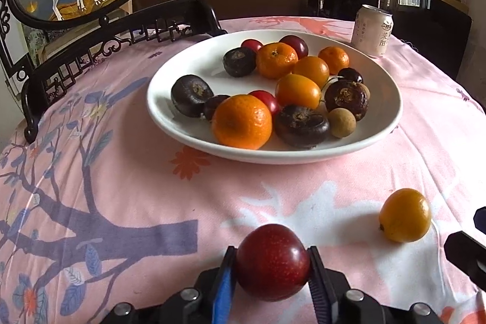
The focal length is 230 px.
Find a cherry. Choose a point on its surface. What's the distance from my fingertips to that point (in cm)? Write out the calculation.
Where the fingertips would meet: at (270, 253), depth ~ 13.1 cm
Cherry: at (271, 267), depth ~ 9.4 cm
Ahead = object depth - fingertip depth = 9.4 - 13.1 = -3.7 cm
Right of the fingertips ~ 0.1 cm
Down from the fingertips ~ -0.3 cm
Straight-line distance = sqrt(ahead**2 + right**2 + down**2) = sqrt((-3.7)**2 + 0.1**2 + (-0.3)**2) = 3.7 cm
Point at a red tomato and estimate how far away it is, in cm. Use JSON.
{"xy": [275, 107], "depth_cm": 17.2}
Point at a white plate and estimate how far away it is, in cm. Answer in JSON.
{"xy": [201, 60], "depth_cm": 24.3}
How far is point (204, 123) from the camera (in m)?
0.189
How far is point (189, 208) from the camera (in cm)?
15.0
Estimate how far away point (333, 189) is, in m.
0.161
